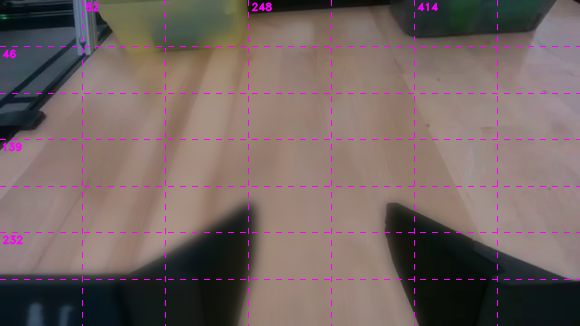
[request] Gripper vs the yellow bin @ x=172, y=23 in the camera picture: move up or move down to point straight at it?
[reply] up
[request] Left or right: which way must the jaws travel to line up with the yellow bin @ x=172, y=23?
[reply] left
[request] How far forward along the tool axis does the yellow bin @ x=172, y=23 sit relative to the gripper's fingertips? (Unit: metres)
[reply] 0.32 meters
